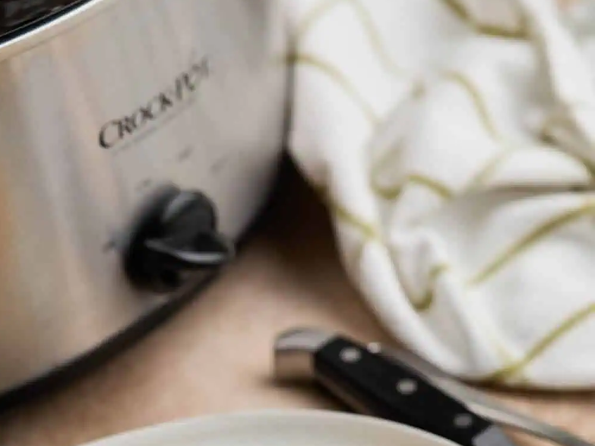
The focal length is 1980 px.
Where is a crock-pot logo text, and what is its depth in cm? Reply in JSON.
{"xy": [157, 105], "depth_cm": 73.9}
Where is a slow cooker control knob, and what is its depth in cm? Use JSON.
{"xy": [177, 242], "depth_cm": 76.4}
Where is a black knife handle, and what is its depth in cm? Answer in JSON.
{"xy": [404, 397], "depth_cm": 76.9}
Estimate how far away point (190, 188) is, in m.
0.778
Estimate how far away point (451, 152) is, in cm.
85.0
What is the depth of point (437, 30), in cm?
91.3
